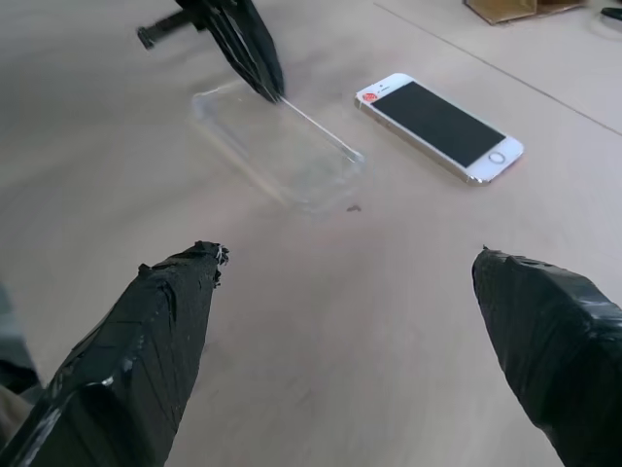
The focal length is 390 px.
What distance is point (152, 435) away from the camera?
0.064m

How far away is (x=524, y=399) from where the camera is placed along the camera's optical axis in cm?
7.7

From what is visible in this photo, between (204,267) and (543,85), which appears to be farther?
(543,85)

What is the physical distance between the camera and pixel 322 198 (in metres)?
0.245

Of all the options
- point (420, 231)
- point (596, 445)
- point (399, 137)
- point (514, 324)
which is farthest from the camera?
point (399, 137)

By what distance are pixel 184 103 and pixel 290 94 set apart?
0.084 m

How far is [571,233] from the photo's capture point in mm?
224

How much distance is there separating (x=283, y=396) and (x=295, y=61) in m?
0.276

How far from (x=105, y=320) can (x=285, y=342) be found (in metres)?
0.132

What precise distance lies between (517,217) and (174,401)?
0.743 feet

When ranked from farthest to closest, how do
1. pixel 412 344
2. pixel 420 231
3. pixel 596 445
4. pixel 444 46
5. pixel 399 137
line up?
pixel 444 46, pixel 399 137, pixel 420 231, pixel 412 344, pixel 596 445

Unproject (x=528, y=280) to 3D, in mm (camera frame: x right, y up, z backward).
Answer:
(45, -10, -78)

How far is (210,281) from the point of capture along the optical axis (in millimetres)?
98

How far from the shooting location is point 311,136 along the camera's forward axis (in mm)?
280

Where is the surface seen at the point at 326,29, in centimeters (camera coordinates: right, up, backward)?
(1.9, 19.6, -36.9)

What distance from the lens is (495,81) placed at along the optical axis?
12.55 inches

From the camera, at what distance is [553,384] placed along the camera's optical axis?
0.225ft

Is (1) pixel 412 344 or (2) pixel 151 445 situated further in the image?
(1) pixel 412 344

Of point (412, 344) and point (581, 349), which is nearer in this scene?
point (581, 349)

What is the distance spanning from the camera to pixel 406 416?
16.9cm

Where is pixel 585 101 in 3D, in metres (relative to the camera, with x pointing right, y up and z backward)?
(0.222, 0.104, -0.301)

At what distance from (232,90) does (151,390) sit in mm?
285

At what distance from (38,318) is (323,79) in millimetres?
262
